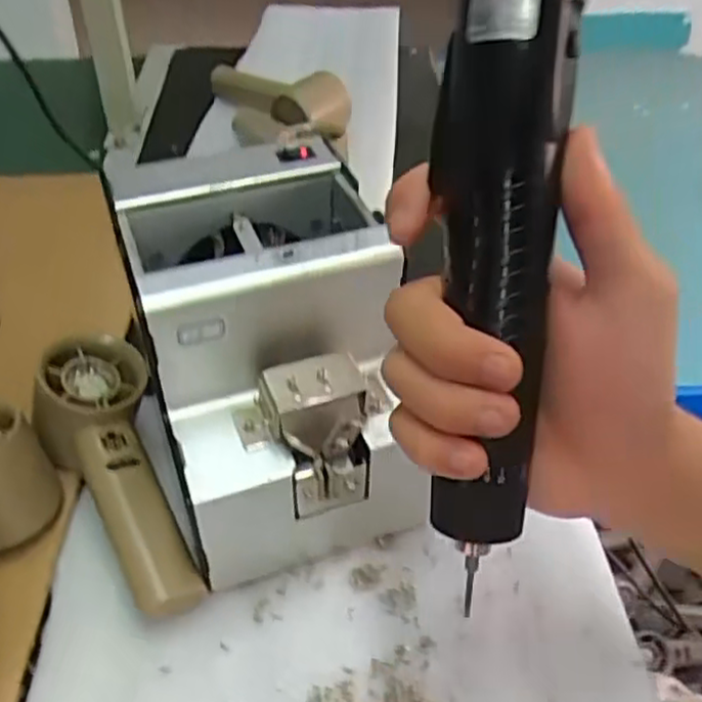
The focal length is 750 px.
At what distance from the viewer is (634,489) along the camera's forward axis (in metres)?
0.267

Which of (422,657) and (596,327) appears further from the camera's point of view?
(422,657)

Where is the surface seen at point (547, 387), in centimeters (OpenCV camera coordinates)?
(6.6, 1.2, 25.1)

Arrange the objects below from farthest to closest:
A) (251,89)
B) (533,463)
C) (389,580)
(251,89)
(389,580)
(533,463)

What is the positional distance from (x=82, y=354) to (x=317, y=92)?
1.261ft

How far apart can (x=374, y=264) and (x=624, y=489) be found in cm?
15.2

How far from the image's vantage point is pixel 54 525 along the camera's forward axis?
1.288 ft

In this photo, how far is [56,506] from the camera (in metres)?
0.394

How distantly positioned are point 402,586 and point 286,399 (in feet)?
0.387

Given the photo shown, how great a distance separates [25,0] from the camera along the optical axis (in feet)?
3.809

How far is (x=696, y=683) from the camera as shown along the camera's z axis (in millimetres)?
993

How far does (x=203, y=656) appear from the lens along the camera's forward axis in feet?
1.145

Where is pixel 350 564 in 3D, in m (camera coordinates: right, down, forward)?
(0.000, 0.110, 0.386)

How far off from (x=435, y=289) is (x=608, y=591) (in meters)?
0.201

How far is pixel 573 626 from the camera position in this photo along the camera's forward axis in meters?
0.361

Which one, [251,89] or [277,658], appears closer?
[277,658]

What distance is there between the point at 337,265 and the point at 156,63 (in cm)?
51.1

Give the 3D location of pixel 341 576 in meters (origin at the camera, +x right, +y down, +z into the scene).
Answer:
(-0.005, 0.114, 0.379)

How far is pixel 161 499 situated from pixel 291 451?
0.275 ft

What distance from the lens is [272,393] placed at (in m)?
0.339

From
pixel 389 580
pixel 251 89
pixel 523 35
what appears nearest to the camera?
pixel 523 35

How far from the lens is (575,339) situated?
0.246 metres

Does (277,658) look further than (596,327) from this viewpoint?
Yes
